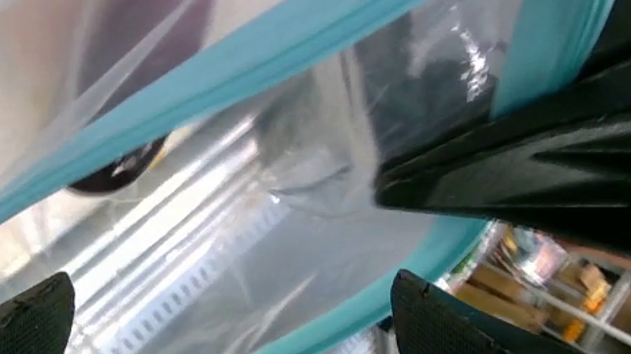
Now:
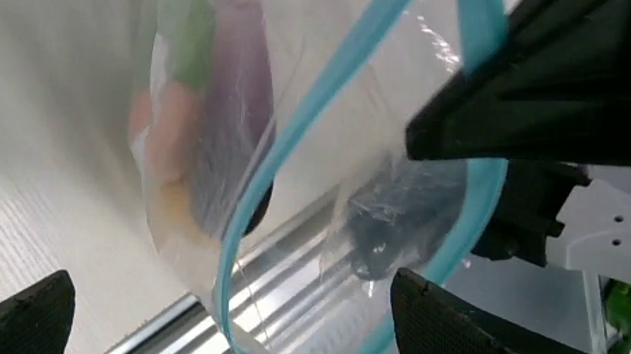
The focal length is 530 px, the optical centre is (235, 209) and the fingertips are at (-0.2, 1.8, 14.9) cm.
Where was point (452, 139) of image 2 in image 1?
[444, 194]
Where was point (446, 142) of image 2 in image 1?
[433, 196]
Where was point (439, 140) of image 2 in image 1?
[425, 194]
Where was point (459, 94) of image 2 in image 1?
[477, 145]
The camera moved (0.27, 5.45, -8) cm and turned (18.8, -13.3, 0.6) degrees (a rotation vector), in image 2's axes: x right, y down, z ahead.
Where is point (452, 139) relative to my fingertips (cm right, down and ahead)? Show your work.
In image 1: (444, 194)
Lens distortion: small
Without the rotation = (444, 194) rotated by (-18.8, 13.3, -0.6) degrees = (621, 381)
Parallax in y = 381 - 139 = 242 px
Pixels from centre = 381 - 209 = 172 px
Depth = (focal length * move down - pixels from centre * move ahead) / parallax = (530 * 5.45 - 172 * (-8)) / 242 = (2888.5 - (-1376)) / 242 = 4264.5 / 242 = 17.6 cm
Right of the camera = (x - centre x) * depth / focal length = (452 - 235) * 17.6 / 530 = 7.2 cm
Down from the camera = (y - centre y) * depth / focal length = (139 - 209) * 17.6 / 530 = -2.3 cm
From the fingertips = (right, down, depth) - fingertips = (7.2, -2.3, 17.6) - (-0.2, 1.8, 14.9) = (7.4, -4.1, 2.7) cm
Would the fingertips close on that exact spot? no
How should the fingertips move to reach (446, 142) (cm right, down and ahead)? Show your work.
In image 1: (433, 196)
Lens distortion: small
Without the rotation = (433, 196) rotated by (-18.8, 13.3, -0.6) degrees = (607, 383)
Parallax in y = 383 - 142 = 241 px
Pixels from centre = 383 - 209 = 174 px
Depth = (focal length * move down - pixels from centre * move ahead) / parallax = (530 * 5.45 - 174 * (-8)) / 241 = (2888.5 - (-1392)) / 241 = 4280.5 / 241 = 17.8 cm
Right of the camera = (x - centre x) * depth / focal length = (446 - 235) * 17.8 / 530 = 7.1 cm
Down from the camera = (y - centre y) * depth / focal length = (142 - 209) * 17.8 / 530 = -2.3 cm
From the fingertips = (right, down, depth) - fingertips = (7.1, -2.3, 17.8) - (-0.2, 1.8, 14.9) = (7.3, -4.1, 2.9) cm
Would the fingertips close on that exact spot? no
